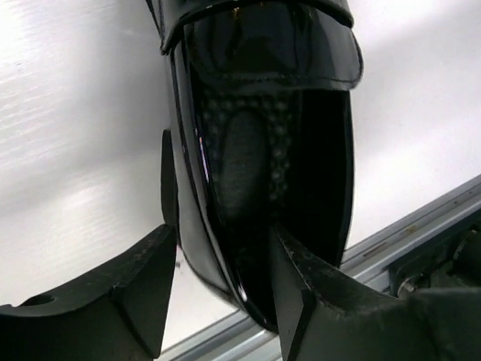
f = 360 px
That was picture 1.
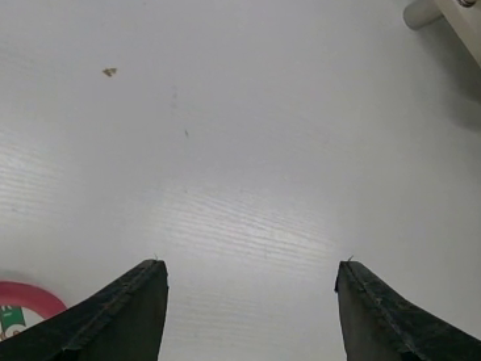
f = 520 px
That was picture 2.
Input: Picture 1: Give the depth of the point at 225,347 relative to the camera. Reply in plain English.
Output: The picture puts the point at 225,347 at a depth of 29.7 cm.
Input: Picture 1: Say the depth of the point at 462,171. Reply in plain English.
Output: Along the camera's viewing axis, the point at 462,171 is 34.4 cm out.
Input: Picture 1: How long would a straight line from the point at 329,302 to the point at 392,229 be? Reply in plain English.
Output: Taking depth into account, the point at 329,302 and the point at 392,229 are 29.1 cm apart.
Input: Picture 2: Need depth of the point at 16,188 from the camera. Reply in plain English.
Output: Along the camera's viewing axis, the point at 16,188 is 35.1 cm out.
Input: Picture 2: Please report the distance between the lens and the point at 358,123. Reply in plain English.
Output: Along the camera's viewing axis, the point at 358,123 is 46.7 cm out.
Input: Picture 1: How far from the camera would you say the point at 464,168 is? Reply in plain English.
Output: The camera is separated from the point at 464,168 by 34.3 cm.
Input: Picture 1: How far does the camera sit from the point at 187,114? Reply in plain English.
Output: Seen from the camera, the point at 187,114 lies at a depth of 13.1 cm.
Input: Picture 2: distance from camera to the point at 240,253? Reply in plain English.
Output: The depth of the point at 240,253 is 41.1 cm.
